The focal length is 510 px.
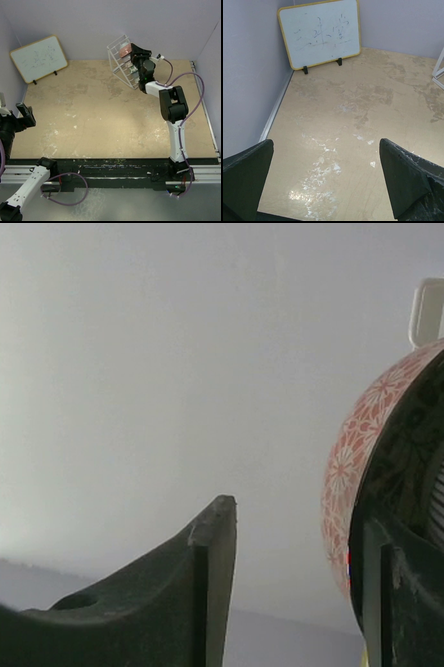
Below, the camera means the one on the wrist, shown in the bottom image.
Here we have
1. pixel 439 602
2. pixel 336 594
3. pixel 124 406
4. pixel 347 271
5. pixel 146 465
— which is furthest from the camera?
pixel 336 594

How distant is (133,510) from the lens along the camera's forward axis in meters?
0.59

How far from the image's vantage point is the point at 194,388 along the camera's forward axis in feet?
1.22

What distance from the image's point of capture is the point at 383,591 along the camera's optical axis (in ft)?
0.32

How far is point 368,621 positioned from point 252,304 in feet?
0.70

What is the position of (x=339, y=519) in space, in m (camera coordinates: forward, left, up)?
(0.134, -0.032, -0.020)

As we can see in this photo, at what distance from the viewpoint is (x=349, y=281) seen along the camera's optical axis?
10.03 inches

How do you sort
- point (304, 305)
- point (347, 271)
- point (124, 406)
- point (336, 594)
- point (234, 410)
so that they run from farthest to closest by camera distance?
point (336, 594)
point (124, 406)
point (234, 410)
point (304, 305)
point (347, 271)

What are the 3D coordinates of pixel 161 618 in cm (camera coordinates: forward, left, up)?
(7.1, 0.8, -2.4)

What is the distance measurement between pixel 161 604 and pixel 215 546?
3.6 centimetres

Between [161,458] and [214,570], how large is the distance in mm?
370

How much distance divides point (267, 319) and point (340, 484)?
7.03 inches

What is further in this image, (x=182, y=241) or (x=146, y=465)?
(x=146, y=465)

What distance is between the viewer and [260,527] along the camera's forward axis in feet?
1.80

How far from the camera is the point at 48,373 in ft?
1.33

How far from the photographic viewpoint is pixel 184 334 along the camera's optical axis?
328mm

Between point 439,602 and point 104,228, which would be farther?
point 104,228

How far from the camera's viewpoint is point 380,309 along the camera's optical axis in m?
0.26

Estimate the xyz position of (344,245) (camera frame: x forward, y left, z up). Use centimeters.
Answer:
(23.9, -5.9, 9.6)

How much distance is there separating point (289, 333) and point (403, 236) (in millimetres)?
92

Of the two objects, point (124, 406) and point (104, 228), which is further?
point (124, 406)

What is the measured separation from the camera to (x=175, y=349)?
0.34 m

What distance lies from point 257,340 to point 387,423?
198 millimetres
